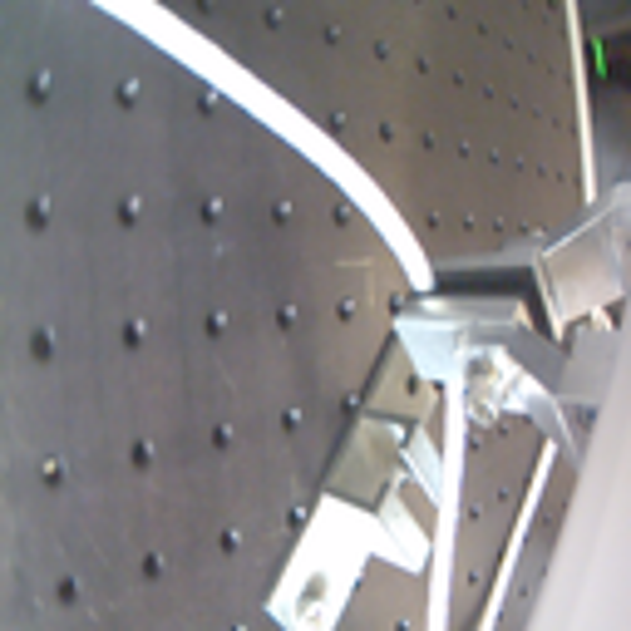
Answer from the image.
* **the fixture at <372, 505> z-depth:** 6.1 inches.
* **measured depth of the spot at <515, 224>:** 9.8 inches.
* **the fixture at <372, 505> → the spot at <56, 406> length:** 3.6 inches.
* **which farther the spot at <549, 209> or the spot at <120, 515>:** The spot at <549, 209>.
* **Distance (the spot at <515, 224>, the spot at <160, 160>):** 7.1 inches.
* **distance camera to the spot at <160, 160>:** 5.5 inches.
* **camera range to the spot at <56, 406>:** 4.8 inches.
